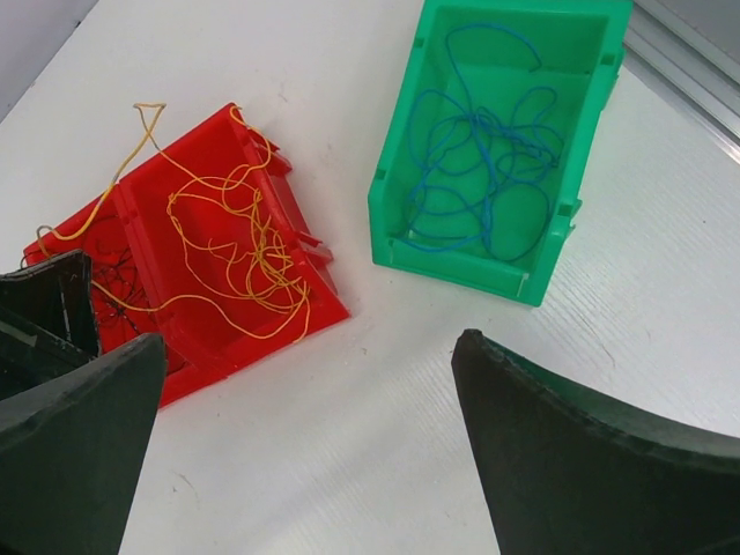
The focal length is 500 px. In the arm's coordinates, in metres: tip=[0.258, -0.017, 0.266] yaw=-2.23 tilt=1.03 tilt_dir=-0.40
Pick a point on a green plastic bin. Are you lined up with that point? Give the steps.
Green plastic bin: pixel (559, 80)
Spot straight below the gripper: (440, 333)
Error right in the image ≈ 0.089 m
Error up in the image ≈ 0.180 m
Image right, in the arm's axes = (cos(yaw), sin(yaw)) = (cos(-2.23), sin(-2.23)) = (-0.612, -0.790)
Image up, in the arm's axes = (-sin(yaw), cos(yaw)) = (0.790, -0.612)
Move = error right × image right + error up × image up = 0.089 × (-0.612, -0.790) + 0.180 × (0.790, -0.612) = (0.088, -0.180) m
Goal = tip + move = (0.258, -0.017) + (0.088, -0.180) = (0.346, -0.197) m
Length of the move = √(0.088² + (-0.180)²) = 0.200 m
Lined up (within 0.02 m)? 0.200 ≥ 0.02, so no
